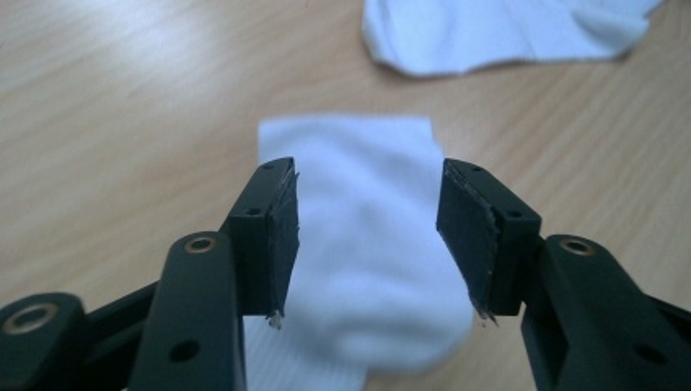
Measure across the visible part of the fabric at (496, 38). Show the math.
Real size ≈ 18.2 cm
Edges: (364, 38), (639, 38)
Size in pixels = 639 − 364 = 275 px
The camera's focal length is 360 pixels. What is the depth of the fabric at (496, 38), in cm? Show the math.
Depth = focal length × real size ÷ size in pixels = 360 × 18.2 ÷ 275 = 23.8 cm
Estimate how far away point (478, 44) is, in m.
0.223
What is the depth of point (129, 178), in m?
0.171
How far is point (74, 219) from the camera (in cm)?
16.0
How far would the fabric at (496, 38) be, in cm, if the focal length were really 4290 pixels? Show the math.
Depth = focal length × real size ÷ size in pixels = 4290 × 18.2 ÷ 275 = 283.9 cm
